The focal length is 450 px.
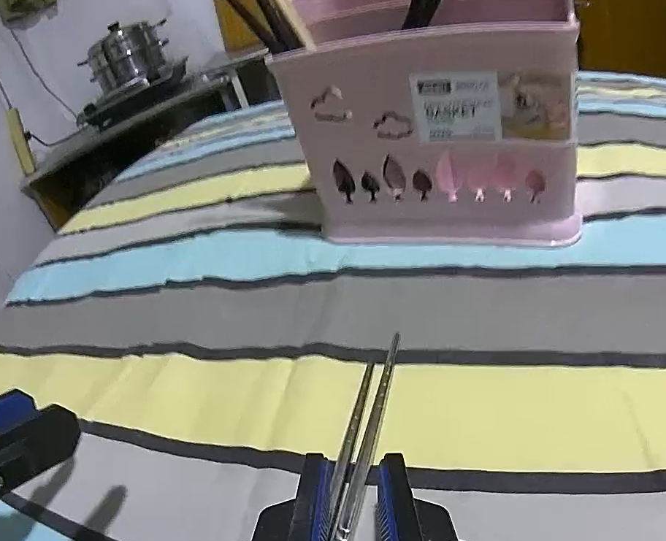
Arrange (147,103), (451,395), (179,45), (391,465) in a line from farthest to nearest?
(179,45)
(147,103)
(451,395)
(391,465)

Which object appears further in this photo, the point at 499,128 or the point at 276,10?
the point at 276,10

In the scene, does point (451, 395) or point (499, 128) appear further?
point (499, 128)

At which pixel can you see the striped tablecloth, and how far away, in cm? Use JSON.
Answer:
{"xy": [609, 407], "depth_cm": 13.0}

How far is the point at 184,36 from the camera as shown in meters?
1.454

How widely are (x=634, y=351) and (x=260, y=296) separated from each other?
178mm

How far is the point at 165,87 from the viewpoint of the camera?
118.6cm

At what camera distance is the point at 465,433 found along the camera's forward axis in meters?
0.141

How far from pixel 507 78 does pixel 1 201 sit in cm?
141.4

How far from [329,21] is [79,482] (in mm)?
264

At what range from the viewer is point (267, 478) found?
0.147m

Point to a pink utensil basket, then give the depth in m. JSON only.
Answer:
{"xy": [441, 158], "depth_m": 0.207}

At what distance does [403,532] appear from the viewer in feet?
0.255

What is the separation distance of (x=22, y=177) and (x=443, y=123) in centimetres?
145.8

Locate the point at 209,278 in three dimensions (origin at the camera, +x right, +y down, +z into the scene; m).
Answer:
(-0.073, 0.003, 0.261)

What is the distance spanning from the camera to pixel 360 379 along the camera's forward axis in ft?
0.563

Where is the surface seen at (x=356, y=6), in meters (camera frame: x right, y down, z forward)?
(0.013, -0.169, 0.250)

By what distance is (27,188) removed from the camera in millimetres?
1191

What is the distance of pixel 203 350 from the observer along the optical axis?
0.213m
